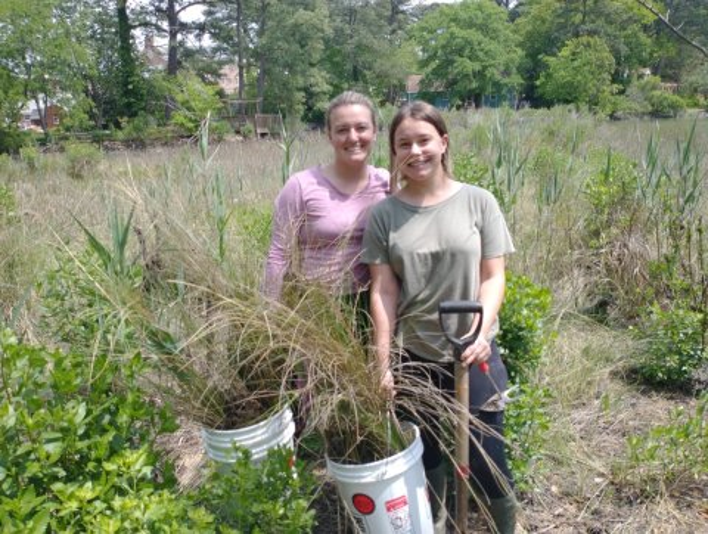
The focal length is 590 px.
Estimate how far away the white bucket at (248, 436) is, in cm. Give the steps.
Opposite edges: (204, 450), (295, 427)
Actual size ≈ 28.5 cm
Size in pixels = √((295 - 204)² + (450 - 427)²) = 94 px
Depth = focal length · actual size / size in pixels = 590 · 28.5 / 94 = 178.9 cm
